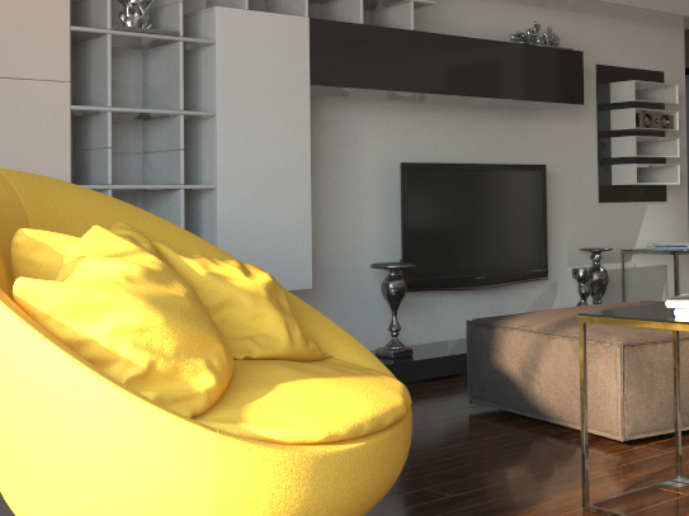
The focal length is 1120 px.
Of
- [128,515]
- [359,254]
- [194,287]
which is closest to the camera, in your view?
[128,515]

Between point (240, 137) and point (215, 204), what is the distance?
1.06 ft

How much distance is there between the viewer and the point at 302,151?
5.31 m

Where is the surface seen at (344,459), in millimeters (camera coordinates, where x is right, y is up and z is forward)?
(5, -459, 2636)

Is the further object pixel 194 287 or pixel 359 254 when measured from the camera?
pixel 359 254

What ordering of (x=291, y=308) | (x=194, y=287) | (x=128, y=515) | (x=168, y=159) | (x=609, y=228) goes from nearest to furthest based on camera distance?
(x=128, y=515)
(x=194, y=287)
(x=291, y=308)
(x=168, y=159)
(x=609, y=228)

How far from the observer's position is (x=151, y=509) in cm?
242

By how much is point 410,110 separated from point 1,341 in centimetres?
400

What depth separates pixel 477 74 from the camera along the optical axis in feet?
19.5

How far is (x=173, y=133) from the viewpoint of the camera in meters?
5.01

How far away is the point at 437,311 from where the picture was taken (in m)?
6.32

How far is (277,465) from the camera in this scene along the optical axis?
8.11 ft

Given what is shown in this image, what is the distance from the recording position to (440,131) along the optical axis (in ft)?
20.6

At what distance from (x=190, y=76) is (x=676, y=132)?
380 centimetres

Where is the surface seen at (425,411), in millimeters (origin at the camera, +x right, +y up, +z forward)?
(350, -653, 4842)

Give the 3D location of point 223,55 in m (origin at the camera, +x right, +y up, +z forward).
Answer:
(-0.53, 0.90, 5.06)

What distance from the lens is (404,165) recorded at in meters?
5.97

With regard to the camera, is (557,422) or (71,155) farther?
(71,155)

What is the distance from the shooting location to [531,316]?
182 inches

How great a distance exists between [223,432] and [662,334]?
7.00 ft

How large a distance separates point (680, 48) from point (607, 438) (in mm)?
4273

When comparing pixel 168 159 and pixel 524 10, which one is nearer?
pixel 168 159

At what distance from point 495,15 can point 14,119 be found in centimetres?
304
